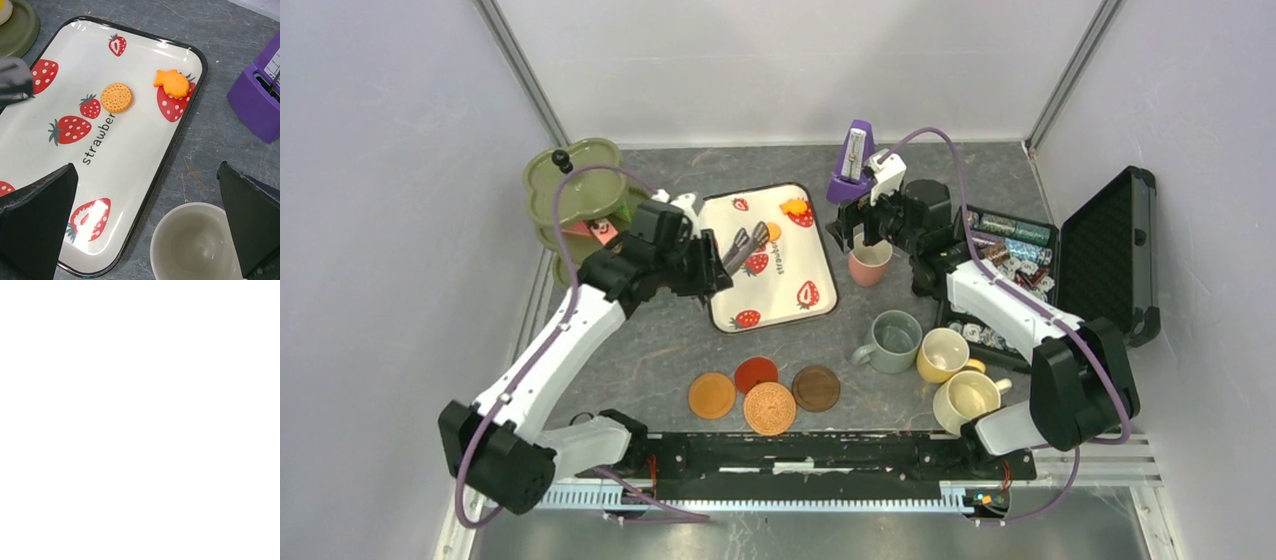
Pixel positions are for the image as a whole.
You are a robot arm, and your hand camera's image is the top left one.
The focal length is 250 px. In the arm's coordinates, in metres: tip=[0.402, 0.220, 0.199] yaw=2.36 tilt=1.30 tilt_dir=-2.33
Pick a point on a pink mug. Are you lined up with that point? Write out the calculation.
Pink mug: at (192, 241)
Spot straight below the gripper: (159, 212)
Offset right in the picture ≈ 0.038 m
Offset up in the picture ≈ -0.036 m
Picture right, in the arm's axes = (cos(yaw), sin(yaw)) = (cos(2.36), sin(2.36)) = (-0.710, 0.704)
Picture up, in the arm's axes = (-sin(yaw), cos(yaw)) = (-0.704, -0.710)
Move = offset right * picture right + offset up * picture up = 0.038 * (-0.710, 0.704) + (-0.036) * (-0.704, -0.710) = (-0.002, 0.052) m
Goal = tip + move = (0.402, 0.220) + (-0.002, 0.052) = (0.400, 0.272) m
Distance to move = sqrt((-0.002)^2 + 0.052^2) = 0.052 m
Lined up (within 0.02 m)? 0.052 >= 0.02, so no
